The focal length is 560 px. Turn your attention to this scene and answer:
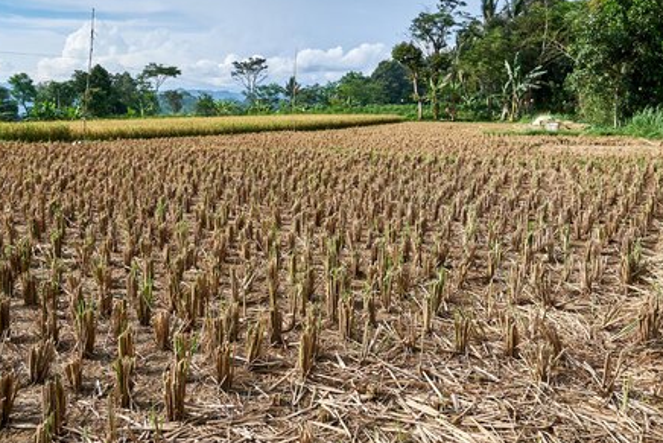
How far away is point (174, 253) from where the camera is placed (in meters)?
5.13

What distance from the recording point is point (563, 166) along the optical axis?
36.8 feet

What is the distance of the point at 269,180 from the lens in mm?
9065

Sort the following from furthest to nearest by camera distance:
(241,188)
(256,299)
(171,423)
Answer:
(241,188) → (256,299) → (171,423)

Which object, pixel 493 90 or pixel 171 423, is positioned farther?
pixel 493 90

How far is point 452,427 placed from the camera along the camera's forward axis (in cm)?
259

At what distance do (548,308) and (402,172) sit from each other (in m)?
6.27

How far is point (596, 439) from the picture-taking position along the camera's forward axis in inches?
99.6

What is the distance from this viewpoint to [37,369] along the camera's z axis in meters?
2.90

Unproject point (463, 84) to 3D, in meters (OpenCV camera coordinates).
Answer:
(9.53, -9.95, 40.45)

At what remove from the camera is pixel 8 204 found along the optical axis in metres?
6.91

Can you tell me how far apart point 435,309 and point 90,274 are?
2.79 m

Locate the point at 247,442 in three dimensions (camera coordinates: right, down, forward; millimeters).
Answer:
(-367, 954, 2490)

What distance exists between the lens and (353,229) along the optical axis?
579 centimetres

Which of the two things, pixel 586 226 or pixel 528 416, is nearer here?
pixel 528 416

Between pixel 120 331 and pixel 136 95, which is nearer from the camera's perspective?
pixel 120 331

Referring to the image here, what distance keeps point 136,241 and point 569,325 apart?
13.1 feet

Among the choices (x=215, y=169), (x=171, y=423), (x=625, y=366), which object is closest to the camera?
(x=171, y=423)

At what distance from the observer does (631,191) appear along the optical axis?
25.5ft

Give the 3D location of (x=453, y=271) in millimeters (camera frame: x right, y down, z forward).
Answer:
(1043, 424, 4828)

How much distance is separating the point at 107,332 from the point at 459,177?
7215 millimetres

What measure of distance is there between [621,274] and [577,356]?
156cm

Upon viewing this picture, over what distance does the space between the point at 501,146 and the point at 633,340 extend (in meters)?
12.8
